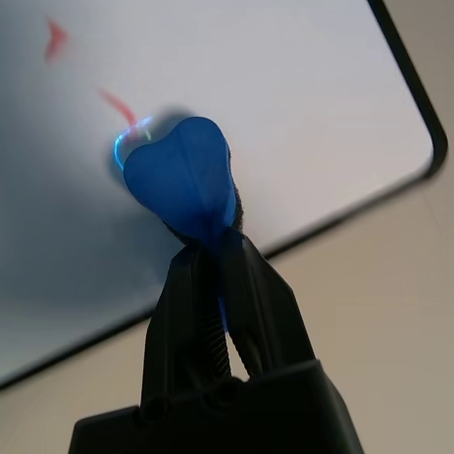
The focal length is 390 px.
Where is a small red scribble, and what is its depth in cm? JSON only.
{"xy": [108, 96], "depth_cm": 18.1}
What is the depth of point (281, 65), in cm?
18.3
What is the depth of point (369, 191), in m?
0.194
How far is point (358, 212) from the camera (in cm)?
19.5
